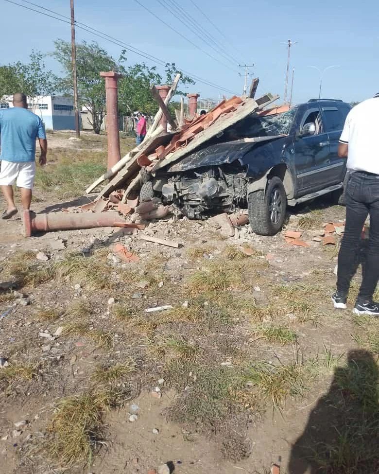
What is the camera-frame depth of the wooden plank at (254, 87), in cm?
719.5
